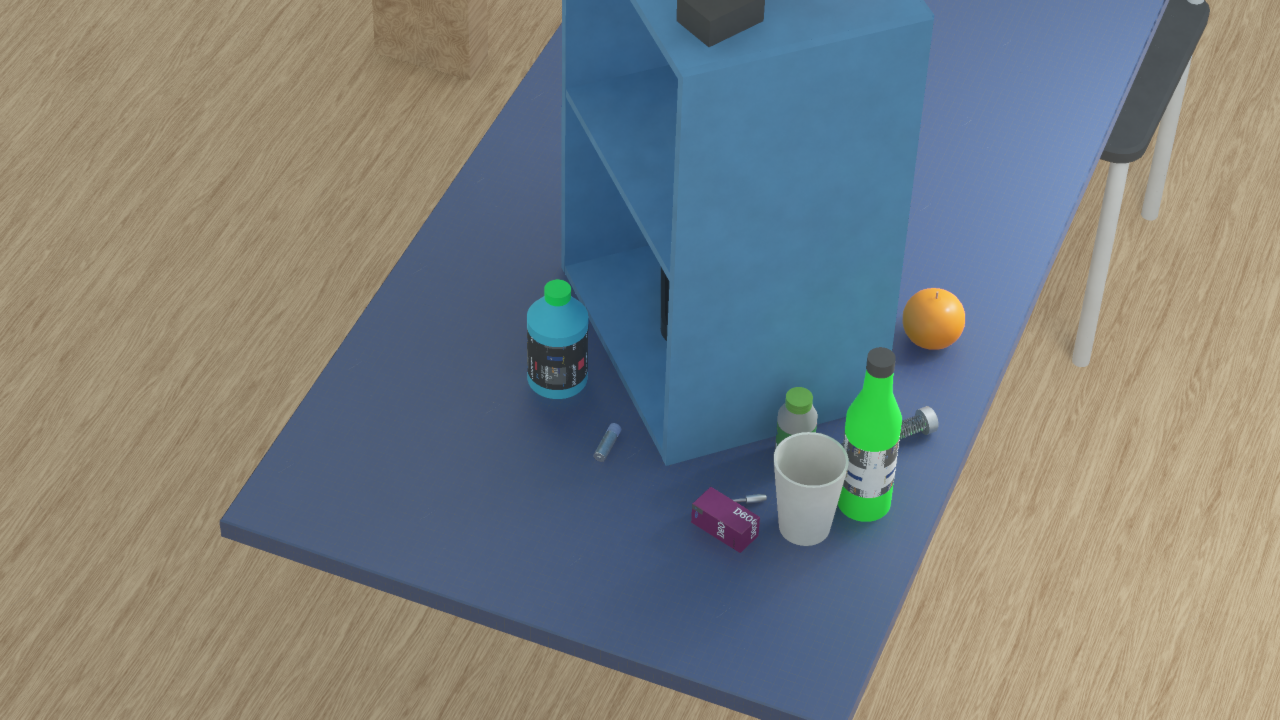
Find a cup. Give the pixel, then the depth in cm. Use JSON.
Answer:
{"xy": [808, 485], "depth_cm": 293.9}

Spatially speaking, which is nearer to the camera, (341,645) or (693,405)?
(693,405)

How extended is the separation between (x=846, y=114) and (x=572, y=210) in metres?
0.526

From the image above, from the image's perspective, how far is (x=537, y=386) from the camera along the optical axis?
10.393 feet

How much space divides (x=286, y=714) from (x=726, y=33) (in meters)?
1.514

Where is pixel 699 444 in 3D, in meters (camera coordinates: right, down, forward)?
(0.067, 0.095, 3.098)

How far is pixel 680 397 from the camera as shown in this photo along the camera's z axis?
3029 mm

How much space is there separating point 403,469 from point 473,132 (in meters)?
1.725

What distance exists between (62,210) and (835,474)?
78.65 inches

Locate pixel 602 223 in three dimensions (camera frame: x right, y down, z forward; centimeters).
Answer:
(-4.5, -16.3, 328.1)

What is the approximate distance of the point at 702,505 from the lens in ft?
9.902

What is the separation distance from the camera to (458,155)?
4.693 m

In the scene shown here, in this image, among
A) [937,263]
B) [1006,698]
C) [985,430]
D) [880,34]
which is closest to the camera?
[880,34]

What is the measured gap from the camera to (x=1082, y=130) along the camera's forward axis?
352.2 centimetres

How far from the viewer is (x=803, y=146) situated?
2.825 meters

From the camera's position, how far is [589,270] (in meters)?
3.304

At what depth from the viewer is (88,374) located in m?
4.313
